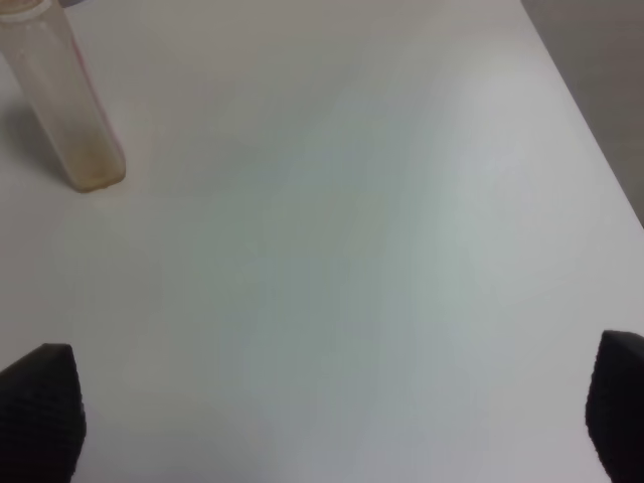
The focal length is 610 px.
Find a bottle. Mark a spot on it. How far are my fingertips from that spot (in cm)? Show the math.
Where the fingertips would meet: at (336, 394), depth ≈ 12.0 cm
Bottle: at (38, 47), depth ≈ 36.2 cm
Ahead = object depth - fingertip depth = 36.2 - 12.0 = 24.2 cm
Right of the fingertips ≈ -16.9 cm
Down from the fingertips ≈ -14.4 cm
Distance = sqrt(ahead^2 + right^2 + down^2) = sqrt(24.2^2 + (-16.9)^2 + (-14.4)^2) = 32.8 cm
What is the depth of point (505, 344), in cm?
37.7
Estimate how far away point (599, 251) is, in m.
0.42
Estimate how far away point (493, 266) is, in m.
0.41
